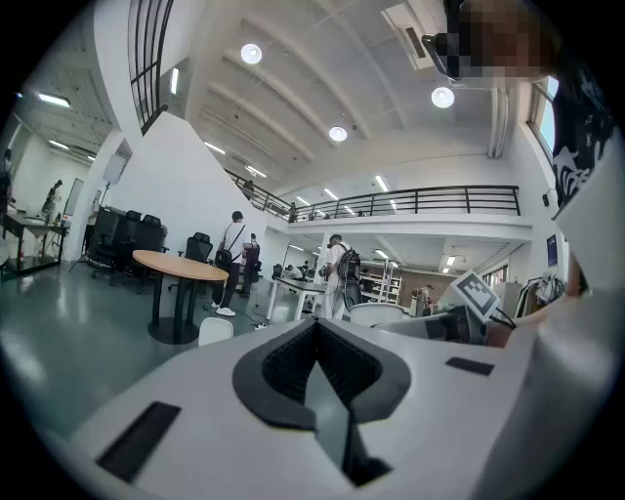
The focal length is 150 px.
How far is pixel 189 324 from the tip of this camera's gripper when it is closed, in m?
1.990

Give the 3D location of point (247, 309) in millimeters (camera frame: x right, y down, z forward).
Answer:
(-1169, 1055, 2417)

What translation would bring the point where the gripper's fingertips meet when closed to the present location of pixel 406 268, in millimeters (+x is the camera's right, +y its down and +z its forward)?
(4597, 826, 6430)

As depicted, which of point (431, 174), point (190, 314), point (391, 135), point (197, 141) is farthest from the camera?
point (391, 135)

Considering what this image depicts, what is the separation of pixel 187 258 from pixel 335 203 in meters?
4.988

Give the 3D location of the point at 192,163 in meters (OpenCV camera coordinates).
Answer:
(-2.720, -1.968, 2.515)

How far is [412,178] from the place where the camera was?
11.453 ft

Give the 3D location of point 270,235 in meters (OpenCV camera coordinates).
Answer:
(-1.778, -0.611, 6.109)

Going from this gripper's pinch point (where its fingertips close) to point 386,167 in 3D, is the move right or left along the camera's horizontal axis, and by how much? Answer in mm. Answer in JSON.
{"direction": "right", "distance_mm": 2361}

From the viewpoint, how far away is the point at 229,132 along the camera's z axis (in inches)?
195.62

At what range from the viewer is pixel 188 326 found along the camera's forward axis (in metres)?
1.249

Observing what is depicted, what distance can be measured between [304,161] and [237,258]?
20.057 ft

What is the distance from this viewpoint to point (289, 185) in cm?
711.3

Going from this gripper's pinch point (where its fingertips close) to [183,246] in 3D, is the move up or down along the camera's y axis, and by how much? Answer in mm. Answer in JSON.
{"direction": "up", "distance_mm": 130}

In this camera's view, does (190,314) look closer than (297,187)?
Yes

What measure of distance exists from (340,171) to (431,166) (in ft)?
10.456

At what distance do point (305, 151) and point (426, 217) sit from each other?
5.387 m

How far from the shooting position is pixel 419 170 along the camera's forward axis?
3380 mm

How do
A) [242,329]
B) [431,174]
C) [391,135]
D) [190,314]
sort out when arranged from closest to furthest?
1. [190,314]
2. [242,329]
3. [431,174]
4. [391,135]

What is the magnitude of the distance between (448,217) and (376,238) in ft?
6.883

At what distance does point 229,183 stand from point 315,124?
3.680m

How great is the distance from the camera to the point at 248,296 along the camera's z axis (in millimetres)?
3140

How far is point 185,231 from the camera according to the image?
253.1 centimetres

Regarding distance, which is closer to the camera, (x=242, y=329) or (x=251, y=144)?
(x=242, y=329)

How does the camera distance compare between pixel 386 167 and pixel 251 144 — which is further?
pixel 251 144

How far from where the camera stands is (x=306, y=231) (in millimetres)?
5236

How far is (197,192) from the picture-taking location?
2.680 meters
